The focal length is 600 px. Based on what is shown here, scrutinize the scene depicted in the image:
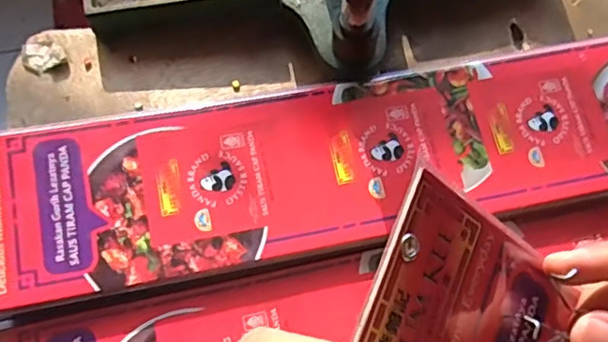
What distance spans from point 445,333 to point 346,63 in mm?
239

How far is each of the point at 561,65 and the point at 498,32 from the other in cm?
6.2

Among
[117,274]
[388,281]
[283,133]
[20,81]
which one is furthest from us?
[20,81]

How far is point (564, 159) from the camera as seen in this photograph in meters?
0.391

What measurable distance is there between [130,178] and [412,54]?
0.726ft

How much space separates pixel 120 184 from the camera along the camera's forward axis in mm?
374

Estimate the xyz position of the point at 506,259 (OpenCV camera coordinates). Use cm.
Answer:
(7.7, 3.4, 22.2)

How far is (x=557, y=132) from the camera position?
1.306 ft

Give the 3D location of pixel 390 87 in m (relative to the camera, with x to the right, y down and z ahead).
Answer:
(0.060, -0.056, 0.407)

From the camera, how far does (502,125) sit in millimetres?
399

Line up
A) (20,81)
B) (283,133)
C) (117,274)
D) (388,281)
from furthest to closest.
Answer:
(20,81), (283,133), (117,274), (388,281)

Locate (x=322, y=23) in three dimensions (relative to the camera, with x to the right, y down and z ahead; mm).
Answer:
(13, -100, 416)

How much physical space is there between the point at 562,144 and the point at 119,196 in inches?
11.41

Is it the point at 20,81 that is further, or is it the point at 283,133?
the point at 20,81

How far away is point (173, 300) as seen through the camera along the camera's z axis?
1.176 feet

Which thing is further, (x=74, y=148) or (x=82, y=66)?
(x=82, y=66)

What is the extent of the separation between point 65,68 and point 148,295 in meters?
0.185

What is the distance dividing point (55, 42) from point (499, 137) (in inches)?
12.58

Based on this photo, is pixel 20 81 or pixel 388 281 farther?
pixel 20 81

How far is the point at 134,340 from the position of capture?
1.156 ft

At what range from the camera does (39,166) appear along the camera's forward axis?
0.376 metres

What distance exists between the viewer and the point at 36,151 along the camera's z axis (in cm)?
37.9

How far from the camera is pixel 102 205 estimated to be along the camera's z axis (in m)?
0.369
